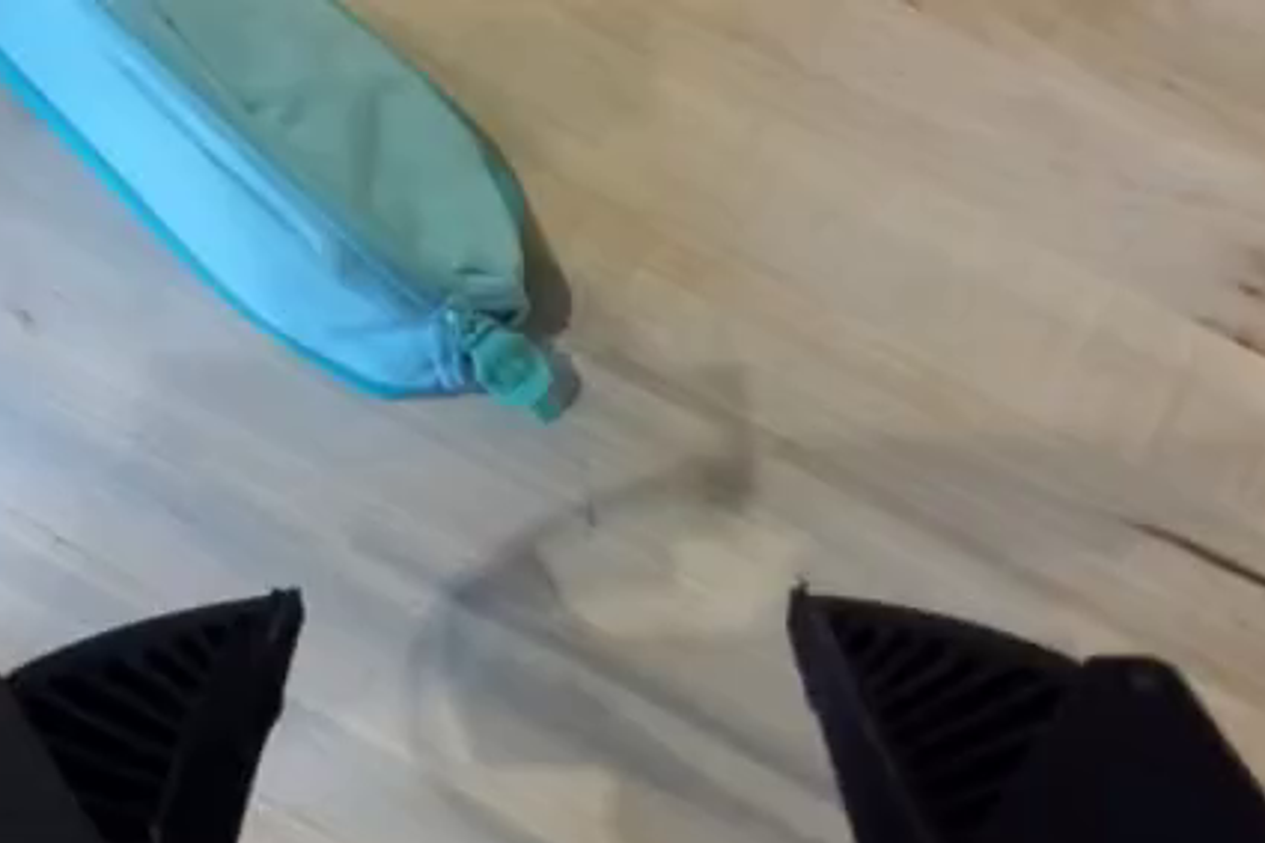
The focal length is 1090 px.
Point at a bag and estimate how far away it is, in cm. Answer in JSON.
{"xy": [281, 147], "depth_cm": 26.5}
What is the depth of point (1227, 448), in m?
0.326
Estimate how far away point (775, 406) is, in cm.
34.1
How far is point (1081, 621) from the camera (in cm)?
33.5
